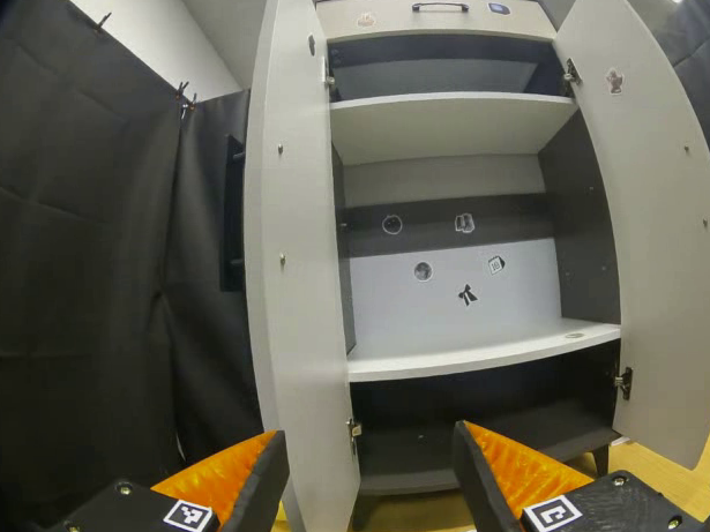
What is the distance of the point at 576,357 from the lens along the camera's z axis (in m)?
0.631

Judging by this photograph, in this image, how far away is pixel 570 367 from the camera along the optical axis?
0.646 metres

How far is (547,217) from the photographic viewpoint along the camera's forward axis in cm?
74.3

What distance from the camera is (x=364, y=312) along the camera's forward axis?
730 mm

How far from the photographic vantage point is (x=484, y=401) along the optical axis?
0.657 m

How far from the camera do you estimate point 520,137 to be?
674 mm

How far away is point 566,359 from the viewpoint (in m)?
0.660

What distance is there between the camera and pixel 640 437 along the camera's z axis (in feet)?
1.207
